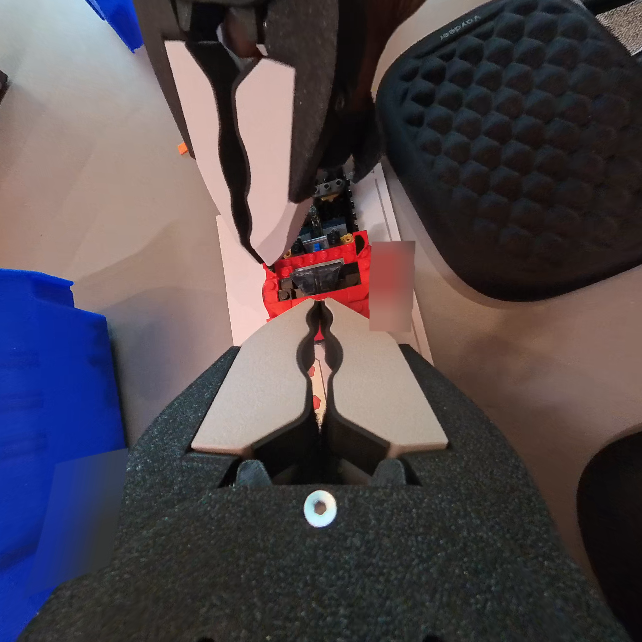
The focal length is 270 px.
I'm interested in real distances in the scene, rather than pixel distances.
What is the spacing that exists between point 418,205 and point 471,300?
0.07m

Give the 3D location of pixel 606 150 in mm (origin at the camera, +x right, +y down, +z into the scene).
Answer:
(147, -88, 139)

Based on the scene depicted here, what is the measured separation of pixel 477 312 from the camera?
0.522ft

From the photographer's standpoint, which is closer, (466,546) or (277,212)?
(466,546)

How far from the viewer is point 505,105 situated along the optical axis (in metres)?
0.15

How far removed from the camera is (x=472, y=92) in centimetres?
15.9

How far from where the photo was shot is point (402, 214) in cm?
17.9

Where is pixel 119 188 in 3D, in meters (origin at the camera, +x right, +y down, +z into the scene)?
(-0.181, -0.119, 0.243)

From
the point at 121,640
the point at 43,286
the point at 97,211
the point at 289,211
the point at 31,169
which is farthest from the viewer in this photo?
the point at 31,169

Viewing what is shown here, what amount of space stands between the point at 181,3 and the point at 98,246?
0.22 m

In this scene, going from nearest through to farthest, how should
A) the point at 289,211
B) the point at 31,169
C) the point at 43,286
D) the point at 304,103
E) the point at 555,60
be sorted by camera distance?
the point at 304,103 < the point at 289,211 < the point at 555,60 < the point at 43,286 < the point at 31,169

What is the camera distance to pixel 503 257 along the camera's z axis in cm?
14.4

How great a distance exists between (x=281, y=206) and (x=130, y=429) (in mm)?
202

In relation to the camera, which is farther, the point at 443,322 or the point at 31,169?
the point at 31,169

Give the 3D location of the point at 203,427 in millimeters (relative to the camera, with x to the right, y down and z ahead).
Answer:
(-30, 27, 69)

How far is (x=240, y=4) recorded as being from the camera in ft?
0.25

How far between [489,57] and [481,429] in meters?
0.21

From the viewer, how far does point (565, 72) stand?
148mm

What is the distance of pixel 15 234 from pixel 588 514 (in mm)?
485

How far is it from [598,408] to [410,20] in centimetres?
28.3

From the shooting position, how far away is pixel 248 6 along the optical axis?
0.08 metres

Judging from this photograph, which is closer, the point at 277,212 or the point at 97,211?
the point at 277,212

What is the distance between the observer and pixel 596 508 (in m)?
0.13
